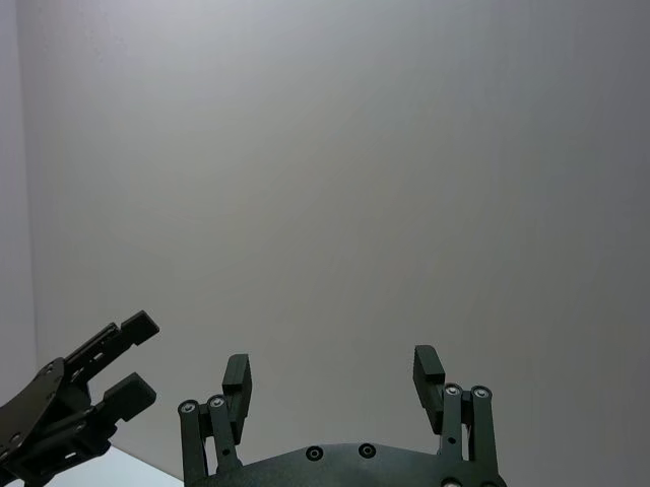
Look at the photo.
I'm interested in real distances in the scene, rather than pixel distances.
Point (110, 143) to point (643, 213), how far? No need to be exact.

0.69m

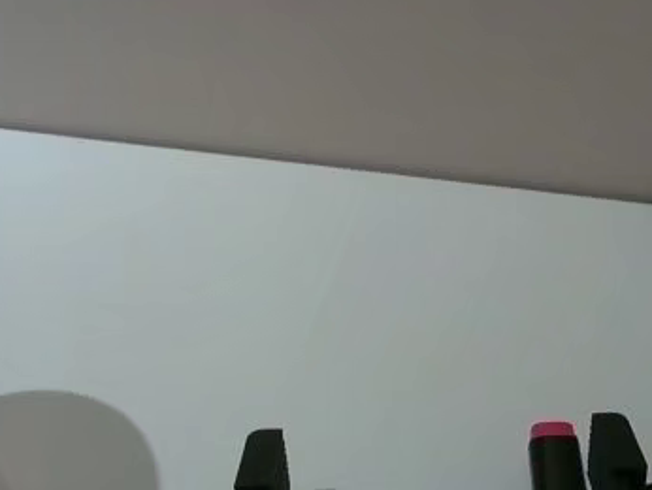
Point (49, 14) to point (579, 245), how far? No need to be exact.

0.23m

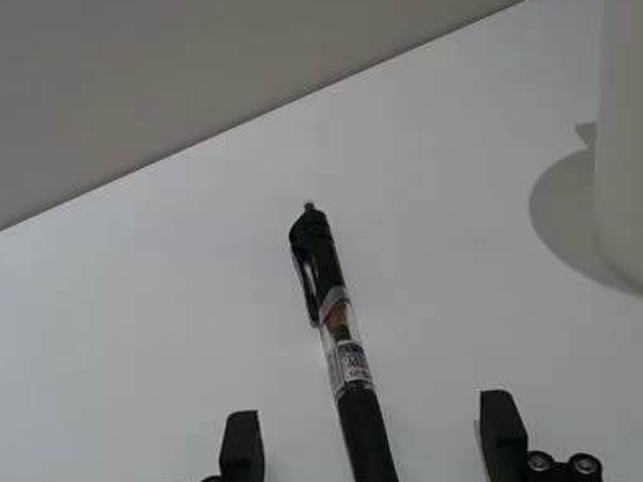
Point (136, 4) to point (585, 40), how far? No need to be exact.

0.24m

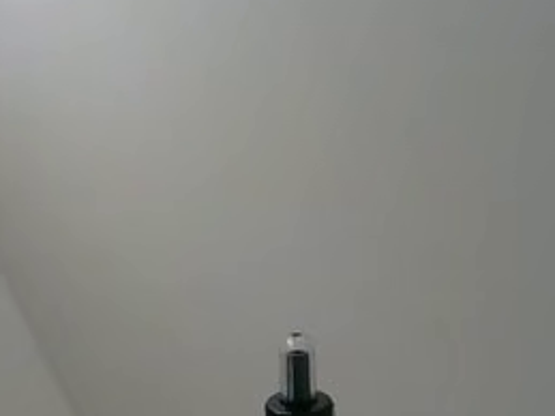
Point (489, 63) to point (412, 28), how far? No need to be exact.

0.04m

